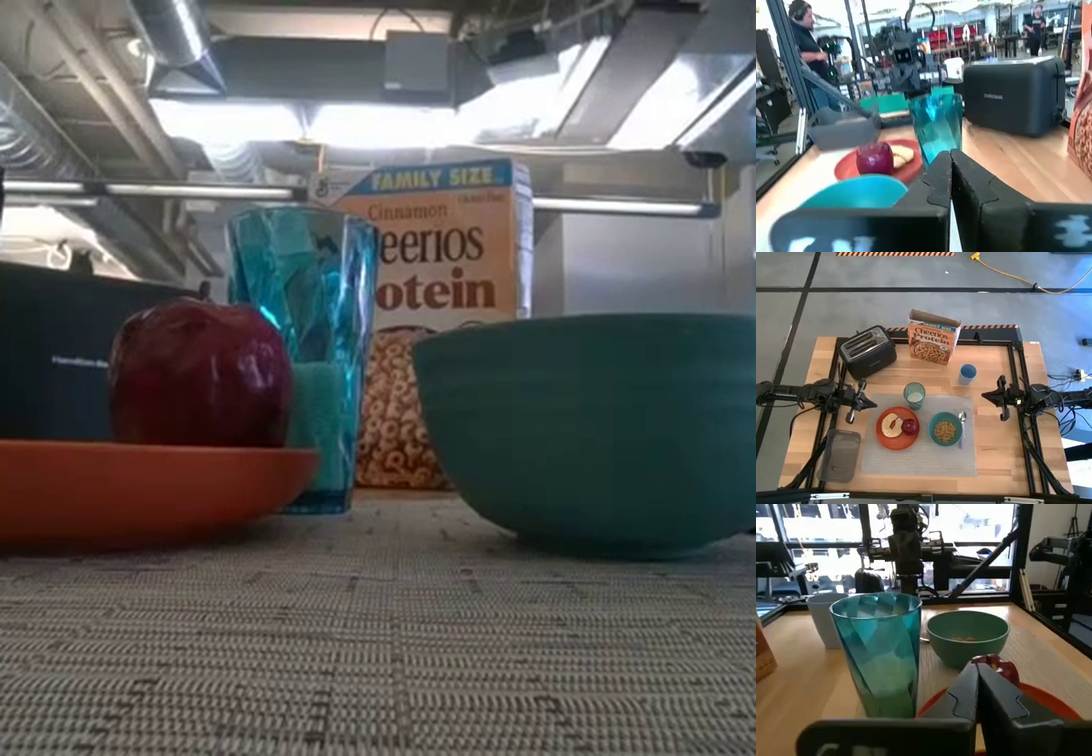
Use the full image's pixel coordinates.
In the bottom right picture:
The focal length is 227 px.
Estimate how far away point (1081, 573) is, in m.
0.815
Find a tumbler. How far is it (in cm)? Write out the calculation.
Position in the image: (879, 655)
Endpoints: (845, 653), (918, 655)
Size in the image = √((918 − 845)² + (655 − 653)²) = 73 px
True size ≈ 7.1 cm
Depth = focal length × true size / size in the image = 227 × 7.1 / 73 = 22.1 cm
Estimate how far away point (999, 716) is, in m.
0.068
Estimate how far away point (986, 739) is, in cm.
8.6
